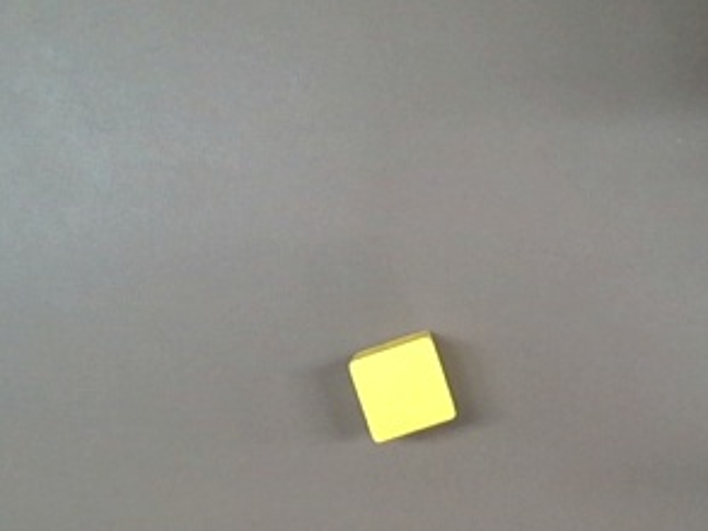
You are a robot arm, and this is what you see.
Input: Set the gripper width for the block: how wide is it (cm)?
Output: 5.2 centimeters
Input: Estimate the distance from the camera to the block. Report lengths in cm.
Output: 52.8 centimeters
